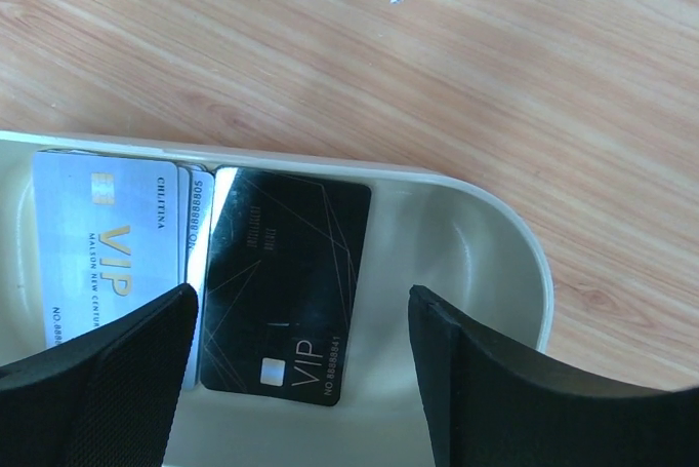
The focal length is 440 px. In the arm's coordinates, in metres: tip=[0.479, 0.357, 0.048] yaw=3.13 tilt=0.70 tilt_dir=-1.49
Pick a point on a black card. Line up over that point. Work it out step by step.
Black card: at (289, 220)
Where the gripper would land: (305, 286)
Gap right in the image: about -0.005 m
Gap up in the image: about 0.024 m
Image right, in the arm's axes = (cos(yaw), sin(yaw)) = (cos(3.13), sin(3.13)) = (-1.000, 0.012)
Image up, in the arm's axes = (-sin(yaw), cos(yaw)) = (-0.012, -1.000)
Move = gap right * image right + gap up * image up = -0.005 * (-1.000, 0.012) + 0.024 * (-0.012, -1.000) = (0.005, -0.024) m
Target = tip + move = (0.479, 0.357) + (0.005, -0.024) = (0.484, 0.333) m
Length of the move = sqrt(0.005^2 + (-0.024)^2) = 0.025 m
Already lined up (within 0.02 m)? 0.025 >= 0.02, so no
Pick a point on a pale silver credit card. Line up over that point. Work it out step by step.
Pale silver credit card: at (111, 213)
Where the gripper would land: (305, 286)
Gap right in the image: about -0.070 m
Gap up in the image: about 0.026 m
Image right, in the arm's axes = (cos(yaw), sin(yaw)) = (cos(3.13), sin(3.13)) = (-1.000, 0.012)
Image up, in the arm's axes = (-sin(yaw), cos(yaw)) = (-0.012, -1.000)
Move = gap right * image right + gap up * image up = -0.070 * (-1.000, 0.012) + 0.026 * (-0.012, -1.000) = (0.070, -0.027) m
Target = tip + move = (0.479, 0.357) + (0.070, -0.027) = (0.549, 0.330) m
Length of the move = sqrt(0.070^2 + (-0.027)^2) = 0.075 m
Already lined up (within 0.02 m)? 0.075 >= 0.02, so no
